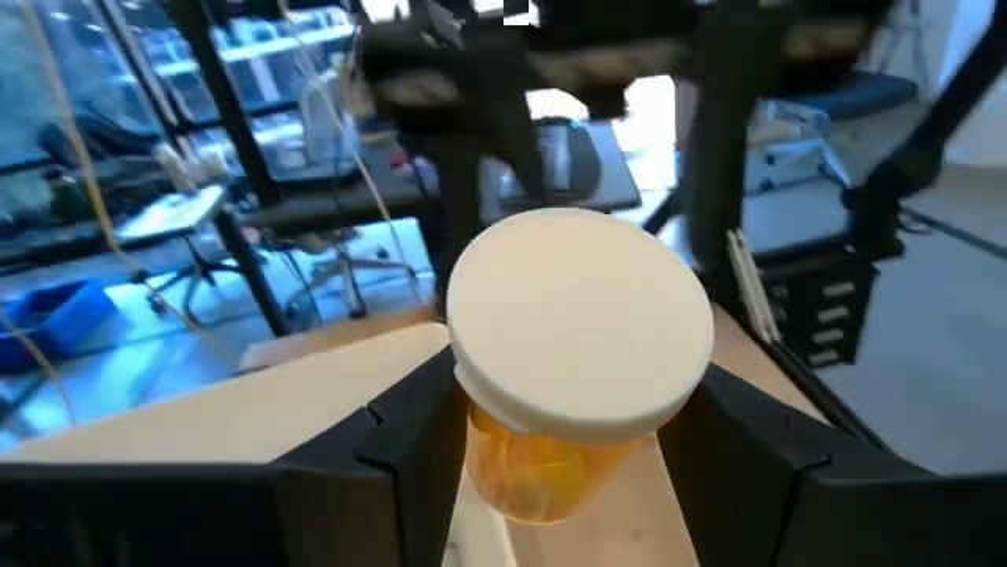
[INFO] the white cap at (x=582, y=315) measured width (centimeters): 5.0
